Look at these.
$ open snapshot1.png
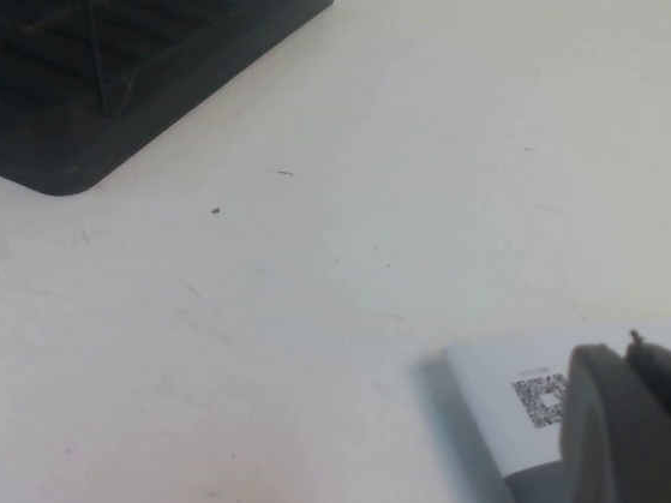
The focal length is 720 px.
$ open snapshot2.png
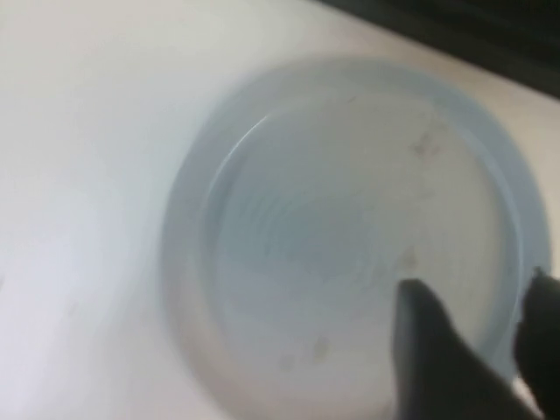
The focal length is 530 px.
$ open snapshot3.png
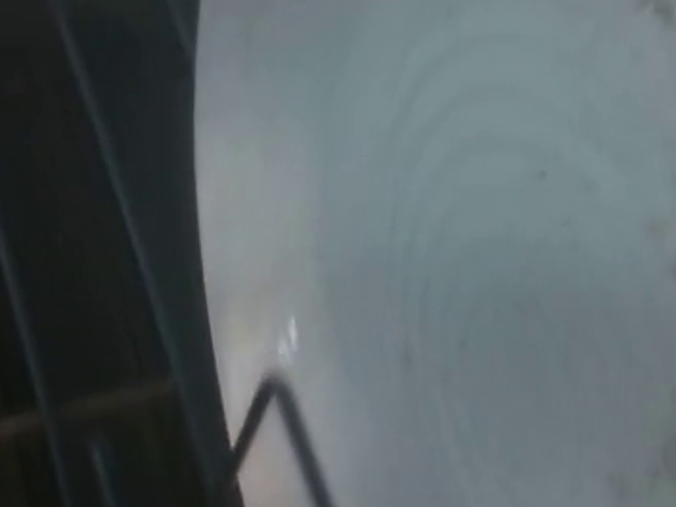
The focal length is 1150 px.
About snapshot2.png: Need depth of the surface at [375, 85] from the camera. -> The surface at [375, 85] sits 0.259 metres from the camera.
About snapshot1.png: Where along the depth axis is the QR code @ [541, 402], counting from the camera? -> The depth of the QR code @ [541, 402] is 0.251 metres.
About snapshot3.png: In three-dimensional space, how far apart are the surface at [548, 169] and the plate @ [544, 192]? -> Measured point to point, the surface at [548, 169] and the plate @ [544, 192] are 0.004 metres apart.
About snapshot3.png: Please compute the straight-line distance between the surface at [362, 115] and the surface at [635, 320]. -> The estimated distance from the surface at [635, 320] to the surface at [362, 115] is 0.071 metres.
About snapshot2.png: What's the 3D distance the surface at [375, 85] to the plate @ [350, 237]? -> distance from the surface at [375, 85] to the plate @ [350, 237] is roughly 0.076 metres
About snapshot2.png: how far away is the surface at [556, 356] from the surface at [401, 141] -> A string stretched from the surface at [401, 141] to the surface at [556, 356] would measure 0.166 metres.
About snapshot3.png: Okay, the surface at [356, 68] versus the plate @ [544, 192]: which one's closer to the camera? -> Of the plate @ [544, 192] and the surface at [356, 68], the one nearer the lens is the plate @ [544, 192].
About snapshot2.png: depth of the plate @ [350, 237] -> The plate @ [350, 237] is at a depth of 0.251 metres.
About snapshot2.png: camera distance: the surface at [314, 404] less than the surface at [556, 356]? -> No.
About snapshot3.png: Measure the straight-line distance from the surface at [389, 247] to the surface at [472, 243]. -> The surface at [389, 247] and the surface at [472, 243] are 0.027 metres apart.
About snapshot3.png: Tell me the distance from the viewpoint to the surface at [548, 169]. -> The surface at [548, 169] lies at roughly 0.163 metres from the camera.
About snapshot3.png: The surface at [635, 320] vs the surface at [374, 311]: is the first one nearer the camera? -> Yes.
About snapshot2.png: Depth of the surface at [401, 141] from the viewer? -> From the lens, the surface at [401, 141] is about 0.249 metres away.
